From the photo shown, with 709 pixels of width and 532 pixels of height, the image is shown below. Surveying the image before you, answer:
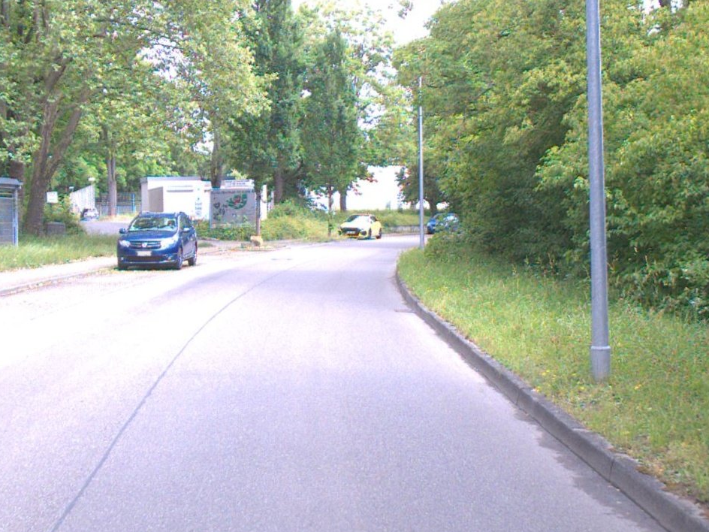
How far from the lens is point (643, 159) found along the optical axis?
49.3 ft

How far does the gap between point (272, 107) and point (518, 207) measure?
21.7m

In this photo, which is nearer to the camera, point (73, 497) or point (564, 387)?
point (73, 497)

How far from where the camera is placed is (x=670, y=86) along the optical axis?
612 inches

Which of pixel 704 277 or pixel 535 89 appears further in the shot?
pixel 535 89

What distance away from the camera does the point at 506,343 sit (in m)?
12.9

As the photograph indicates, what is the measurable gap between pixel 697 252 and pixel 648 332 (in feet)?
9.12

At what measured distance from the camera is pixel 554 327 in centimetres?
1327

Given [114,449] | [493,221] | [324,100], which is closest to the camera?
[114,449]

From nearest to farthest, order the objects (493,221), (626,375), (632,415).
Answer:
(632,415)
(626,375)
(493,221)

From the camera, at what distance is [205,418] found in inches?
368

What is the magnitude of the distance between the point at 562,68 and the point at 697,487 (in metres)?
13.9

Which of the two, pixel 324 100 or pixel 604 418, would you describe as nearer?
pixel 604 418

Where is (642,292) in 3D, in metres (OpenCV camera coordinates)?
(3.79, 0.33, 16.25)

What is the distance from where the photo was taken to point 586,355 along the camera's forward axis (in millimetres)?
11527

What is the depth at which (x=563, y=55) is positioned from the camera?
2039 cm

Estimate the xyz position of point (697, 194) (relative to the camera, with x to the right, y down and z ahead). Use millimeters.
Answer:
(4021, -809, 14465)

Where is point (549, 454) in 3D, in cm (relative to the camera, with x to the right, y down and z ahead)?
(131, 120, 829)

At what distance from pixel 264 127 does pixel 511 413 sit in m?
41.2

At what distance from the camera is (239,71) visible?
1679 inches

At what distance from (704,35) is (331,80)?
168 feet

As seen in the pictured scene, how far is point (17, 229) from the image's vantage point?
131ft

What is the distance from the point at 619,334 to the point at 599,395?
11.0 ft
